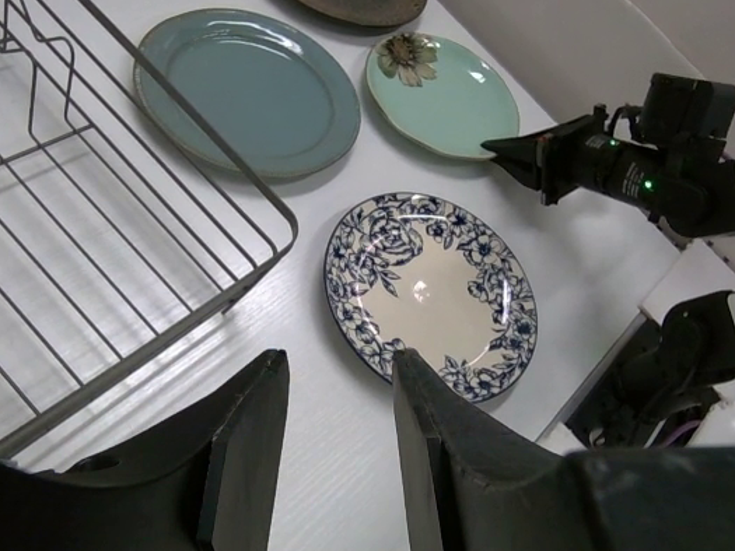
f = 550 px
Taking 6.1 inches as the threshold, is the spot at pixel [310, 525] beyond it from the camera?
yes

Report the depth value at the spot at pixel [102, 253].
The distance from the camera to the spot at pixel [102, 253] is 16.6 inches.

How far into the scene is the spot at pixel [221, 231], counting from the camera?
The spot at pixel [221, 231] sits 17.0 inches from the camera.

Which has more distance from the camera: the spot at pixel [118, 423] or the spot at pixel [451, 400]?
Out of the spot at pixel [451, 400] and the spot at pixel [118, 423], the one further from the camera is the spot at pixel [118, 423].

Which is nearer to us in this shot, the spot at pixel [234, 361] or the spot at pixel [426, 309]?
Comparing the spot at pixel [234, 361] with the spot at pixel [426, 309], the nearer to the camera is the spot at pixel [234, 361].

